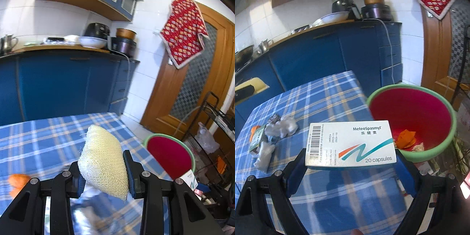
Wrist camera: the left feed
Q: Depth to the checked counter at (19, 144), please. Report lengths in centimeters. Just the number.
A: 21.8
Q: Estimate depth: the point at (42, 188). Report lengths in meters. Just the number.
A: 0.053
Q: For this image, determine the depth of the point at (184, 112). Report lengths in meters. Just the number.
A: 1.136
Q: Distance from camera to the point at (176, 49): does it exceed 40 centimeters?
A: Yes.
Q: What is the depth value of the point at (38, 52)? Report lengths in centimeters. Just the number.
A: 34.4
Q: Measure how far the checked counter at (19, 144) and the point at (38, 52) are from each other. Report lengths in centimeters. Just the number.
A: 40.2
